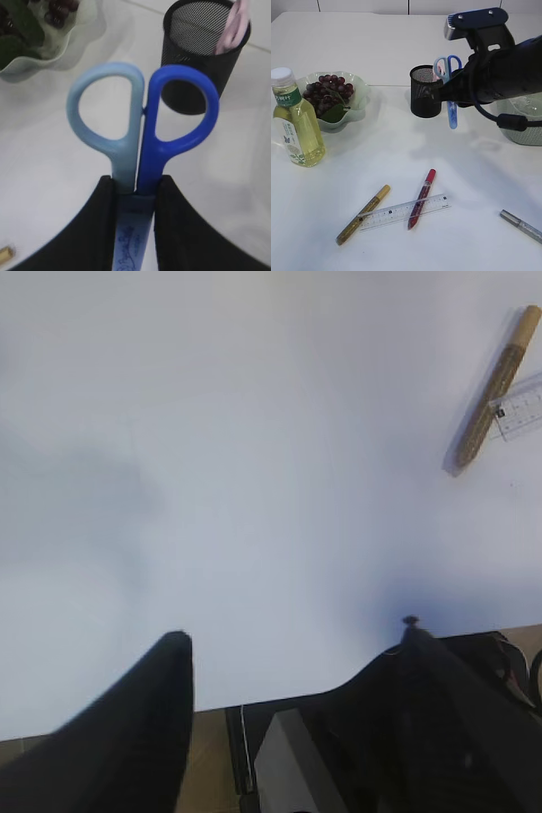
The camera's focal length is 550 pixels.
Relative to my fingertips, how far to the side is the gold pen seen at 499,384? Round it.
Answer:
The TCP must translate sideways to align with the gold pen seen at 499,384, by 0.14m to the right.
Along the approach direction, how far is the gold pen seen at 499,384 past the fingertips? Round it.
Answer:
The along-axis distance from the fingertips to the gold pen seen at 499,384 works out to 0.29m.
